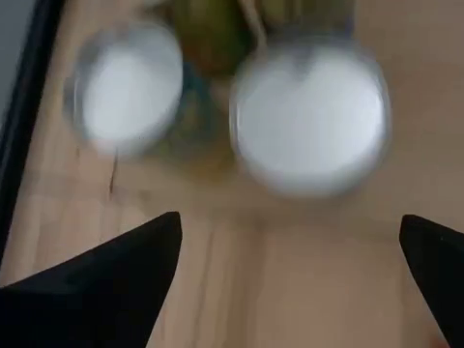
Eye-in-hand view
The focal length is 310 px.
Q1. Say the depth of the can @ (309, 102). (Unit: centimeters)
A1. Approximately 13.4 cm.

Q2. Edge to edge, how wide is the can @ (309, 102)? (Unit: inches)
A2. Probably around 2.7 in.

